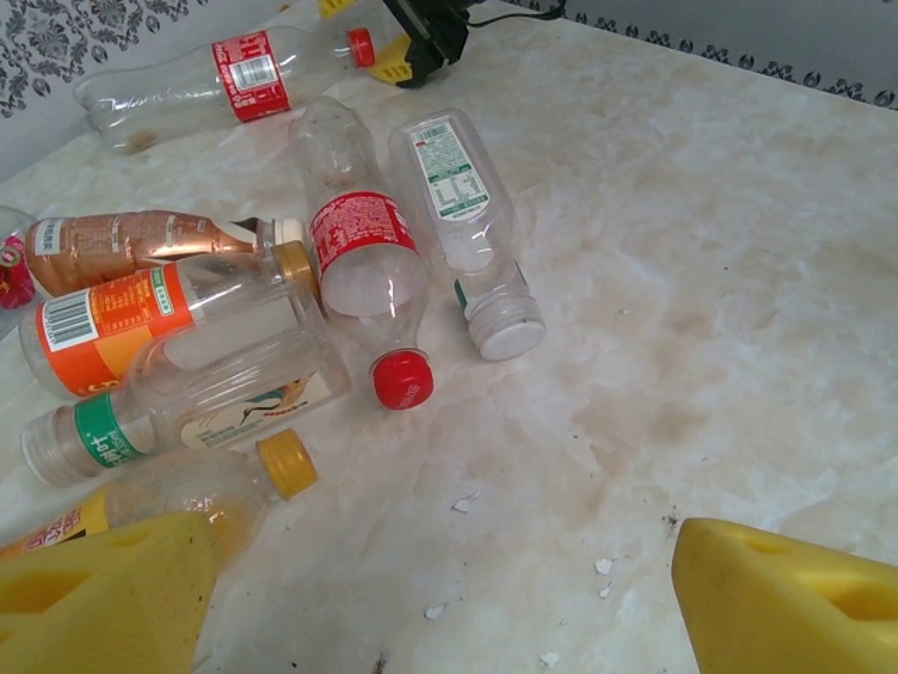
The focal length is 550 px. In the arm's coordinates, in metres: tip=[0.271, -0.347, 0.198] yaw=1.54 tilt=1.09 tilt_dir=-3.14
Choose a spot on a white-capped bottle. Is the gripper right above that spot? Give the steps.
White-capped bottle: at (456, 200)
Spot straight below the gripper: (468, 665)
Error right in the picture ~ -0.001 m
Error up in the picture ~ 0.228 m
Picture right, in the arm's axes = (cos(yaw), sin(yaw)) = (cos(1.54), sin(1.54)) = (0.031, 1.000)
Picture up, in the arm's axes = (-sin(yaw), cos(yaw)) = (-1.000, 0.031)
Move = error right * picture right + error up * picture up = -0.001 * (0.031, 1.000) + 0.228 * (-1.000, 0.031) = (-0.228, 0.006) m
New position = tip + move = (0.271, -0.347) + (-0.228, 0.006) = (0.043, -0.341) m
Length of the move = sqrt((-0.228)**2 + 0.006**2) = 0.228 m
Lined up (within 0.02 m)? 0.228 >= 0.02, so no
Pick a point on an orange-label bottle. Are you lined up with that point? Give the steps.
Orange-label bottle: at (91, 329)
Spot straight below the gripper: (468, 665)
Error right in the picture ~ -0.198 m
Error up in the picture ~ 0.149 m
Picture right, in the arm's axes = (cos(yaw), sin(yaw)) = (cos(1.54), sin(1.54)) = (0.031, 1.000)
Picture up, in the arm's axes = (-sin(yaw), cos(yaw)) = (-1.000, 0.031)
Move = error right * picture right + error up * picture up = -0.198 * (0.031, 1.000) + 0.149 * (-1.000, 0.031) = (-0.155, -0.193) m
New position = tip + move = (0.271, -0.347) + (-0.155, -0.193) = (0.116, -0.540) m
Length of the move = sqrt((-0.155)**2 + (-0.193)**2) = 0.248 m
Lined up (within 0.02 m)? 0.248 >= 0.02, so no
